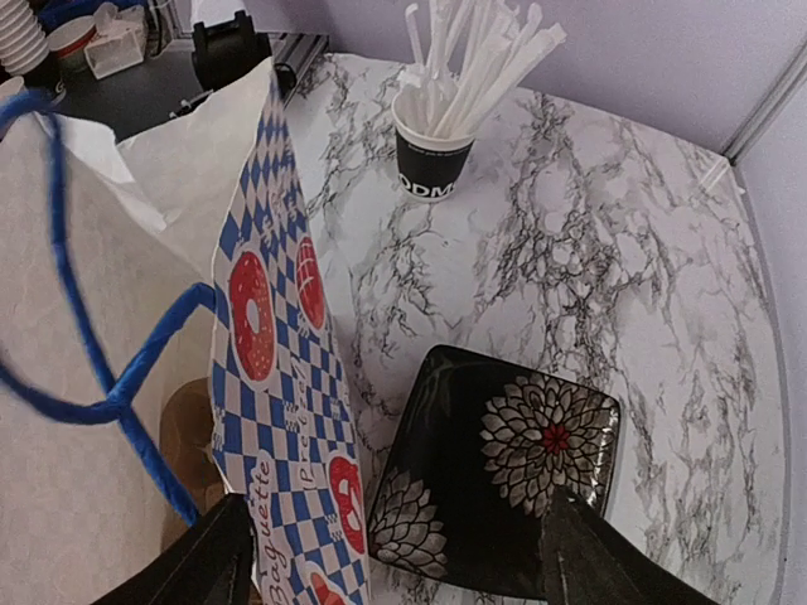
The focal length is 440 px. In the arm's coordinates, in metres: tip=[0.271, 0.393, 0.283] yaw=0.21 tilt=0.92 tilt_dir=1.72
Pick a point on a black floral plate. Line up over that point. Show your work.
Black floral plate: at (494, 431)
Where the gripper would land: (369, 508)
Error right in the picture ≈ 0.108 m
Error up in the picture ≈ 0.063 m
Picture right, in the arm's axes = (cos(yaw), sin(yaw)) = (cos(0.21), sin(0.21)) = (0.978, 0.208)
Picture up, in the arm's axes = (-sin(yaw), cos(yaw)) = (-0.208, 0.978)
Move = error right * picture right + error up * picture up = 0.108 * (0.978, 0.208) + 0.063 * (-0.208, 0.978) = (0.093, 0.084) m
New position = tip + move = (0.271, 0.393) + (0.093, 0.084) = (0.364, 0.477) m
Length of the move = sqrt(0.093^2 + 0.084^2) = 0.125 m
Already lined up (within 0.02 m)? 0.125 >= 0.02, so no
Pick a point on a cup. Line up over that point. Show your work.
Cup: at (430, 163)
Where the gripper would land: (369, 508)
Error right in the picture ≈ 0.053 m
Error up in the picture ≈ 0.301 m
Picture right, in the arm's axes = (cos(yaw), sin(yaw)) = (cos(0.21), sin(0.21)) = (0.978, 0.208)
Picture up, in the arm's axes = (-sin(yaw), cos(yaw)) = (-0.208, 0.978)
Move = error right * picture right + error up * picture up = 0.053 * (0.978, 0.208) + 0.301 * (-0.208, 0.978) = (-0.011, 0.305) m
New position = tip + move = (0.271, 0.393) + (-0.011, 0.305) = (0.260, 0.698) m
Length of the move = sqrt((-0.011)^2 + 0.305^2) = 0.305 m
Already lined up (within 0.02 m)? 0.305 >= 0.02, so no
